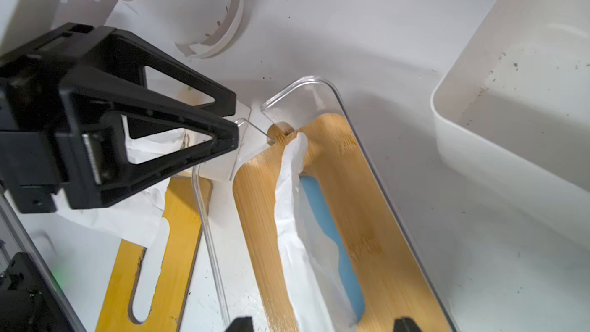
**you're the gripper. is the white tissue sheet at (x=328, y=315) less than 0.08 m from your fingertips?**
Yes.

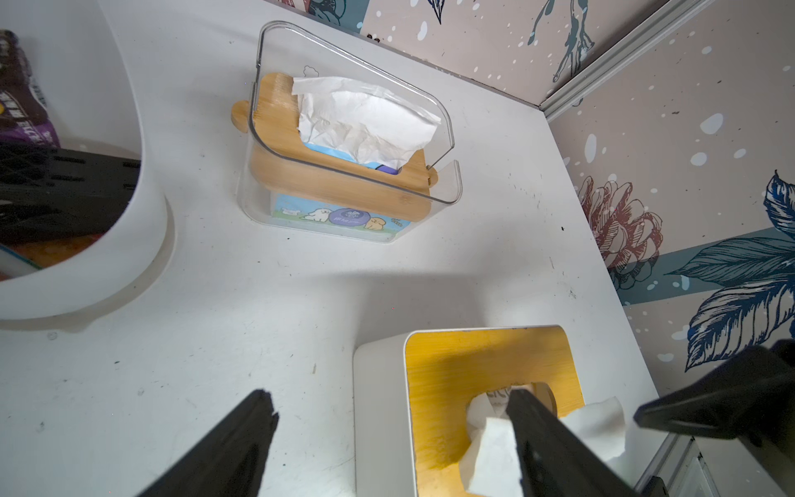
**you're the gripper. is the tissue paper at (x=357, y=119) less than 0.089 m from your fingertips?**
No.

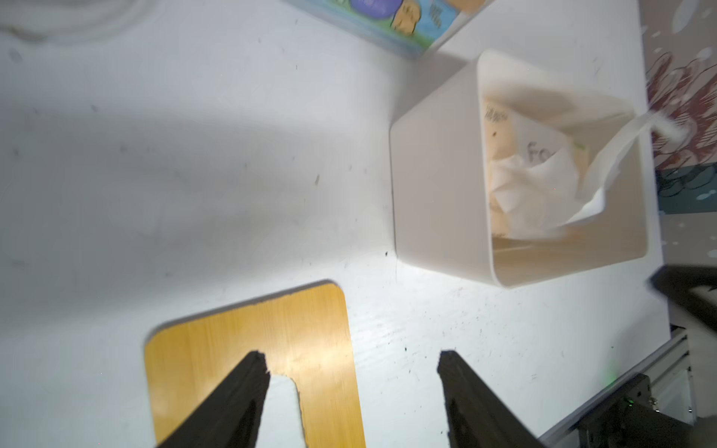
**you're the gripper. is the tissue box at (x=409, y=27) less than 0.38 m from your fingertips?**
Yes.

